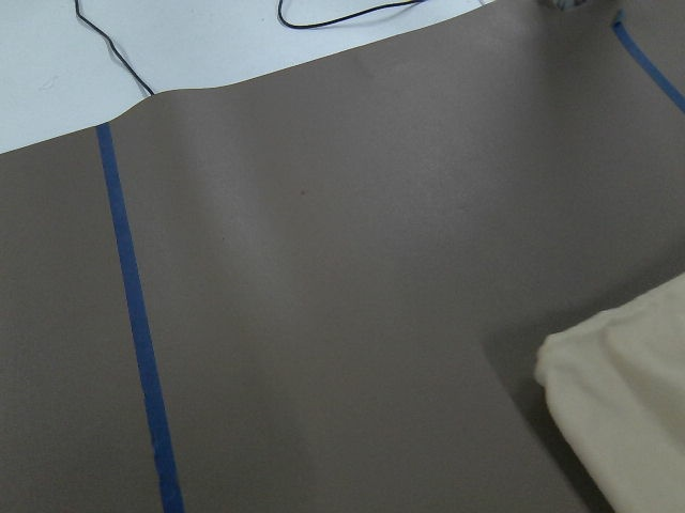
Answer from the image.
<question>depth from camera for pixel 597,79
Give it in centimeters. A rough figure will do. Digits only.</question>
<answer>37</answer>
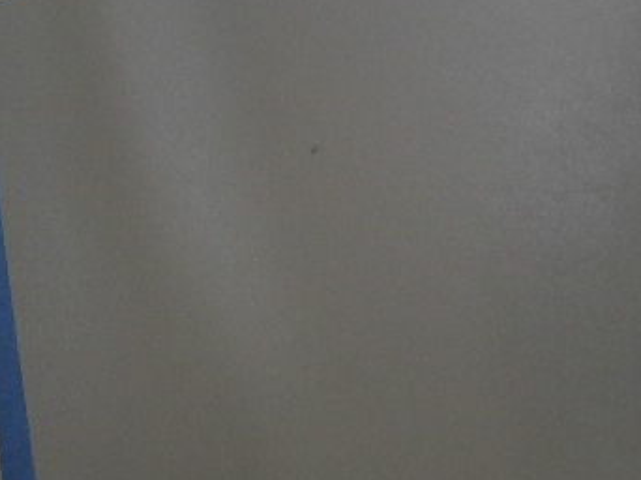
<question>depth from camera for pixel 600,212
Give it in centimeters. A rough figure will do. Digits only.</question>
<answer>31</answer>
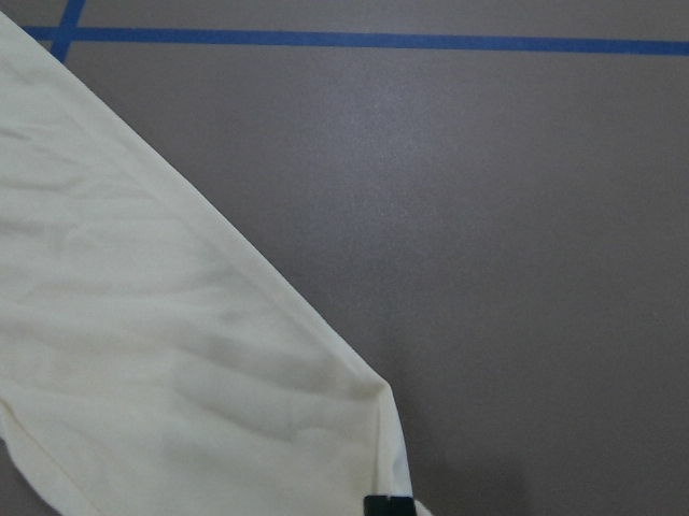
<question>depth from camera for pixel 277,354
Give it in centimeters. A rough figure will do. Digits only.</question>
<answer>20</answer>
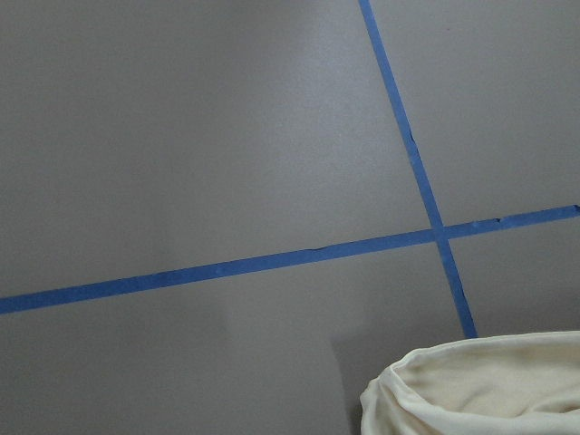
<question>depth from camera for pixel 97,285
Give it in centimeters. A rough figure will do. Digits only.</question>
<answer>27</answer>
